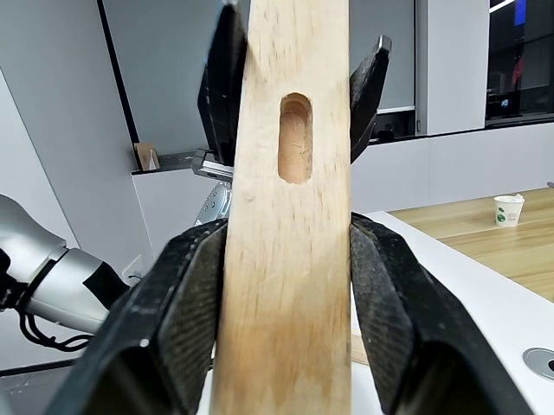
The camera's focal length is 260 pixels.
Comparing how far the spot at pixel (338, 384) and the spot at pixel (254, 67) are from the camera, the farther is the spot at pixel (254, 67).
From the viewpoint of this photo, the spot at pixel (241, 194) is 0.087 m away.
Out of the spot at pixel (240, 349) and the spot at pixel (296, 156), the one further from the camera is the spot at pixel (296, 156).
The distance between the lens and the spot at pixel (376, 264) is 0.066 m.
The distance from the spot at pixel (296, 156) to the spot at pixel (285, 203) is 0.023 m.
